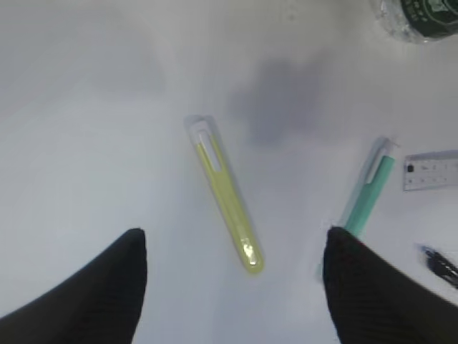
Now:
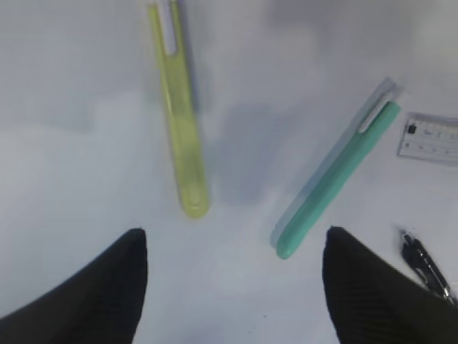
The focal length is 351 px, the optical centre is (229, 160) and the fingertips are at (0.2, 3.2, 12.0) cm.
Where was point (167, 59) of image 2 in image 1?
[215, 175]
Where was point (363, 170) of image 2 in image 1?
[378, 208]
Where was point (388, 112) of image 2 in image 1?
[385, 163]
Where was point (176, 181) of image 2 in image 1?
[235, 248]
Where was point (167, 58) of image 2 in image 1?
[215, 174]
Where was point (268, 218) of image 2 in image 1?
[312, 261]
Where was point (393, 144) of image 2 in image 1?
[398, 183]
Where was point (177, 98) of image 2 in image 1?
[226, 195]
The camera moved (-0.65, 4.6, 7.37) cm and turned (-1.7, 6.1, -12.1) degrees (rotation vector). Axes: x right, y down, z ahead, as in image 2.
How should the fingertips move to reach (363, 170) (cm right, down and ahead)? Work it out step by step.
Match in image 1: (378, 208)
Lens distortion: small
Without the rotation = (378, 208) rotated by (1.7, -6.1, 12.1) degrees = (324, 221)
Disparity in y = 221 - 170 = 51 px
Pixels from centre = 221 - 160 = 61 px
Depth = (focal length × move down - pixels from centre × move ahead) / disparity = (351 × 4.6 - 61 × 7.37) / 51 = (1614.6 - 449.57) / 51 = 1165.03 / 51 = 22.8 cm
Right of the camera = (x - centre x) × depth / focal length = (363 - 229) × 22.8 / 351 = 8.7 cm
Down from the camera = (y - centre y) × depth / focal length = (170 - 160) × 22.8 / 351 = 0.6 cm
From the fingertips = (right, down, depth) - fingertips = (8.7, 0.6, 22.8) - (0.2, 3.2, 12.0) = (8.5, -2.6, 10.8) cm
Between the fingers? no
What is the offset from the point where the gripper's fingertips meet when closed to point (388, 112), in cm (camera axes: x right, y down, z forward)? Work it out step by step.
Match in image 1: (385, 163)
Lens distortion: small
Without the rotation = (385, 163) rotated by (1.7, -6.1, 12.1) degrees = (339, 180)
Disparity in y = 180 - 112 = 68 px
Pixels from centre = 180 - 160 = 20 px
Depth = (focal length × move down - pixels from centre × move ahead) / disparity = (351 × 4.6 - 20 × 7.37) / 68 = (1614.6 - 147.4) / 68 = 1467.2 / 68 = 21.6 cm
Right of the camera = (x - centre x) × depth / focal length = (388 - 229) × 21.6 / 351 = 9.8 cm
Down from the camera = (y - centre y) × depth / focal length = (112 - 160) × 21.6 / 351 = -3.0 cm
From the fingertips = (right, down, depth) - fingertips = (9.8, -3.0, 21.6) - (0.2, 3.2, 12.0) = (9.6, -6.2, 9.6) cm
Between the fingers? no
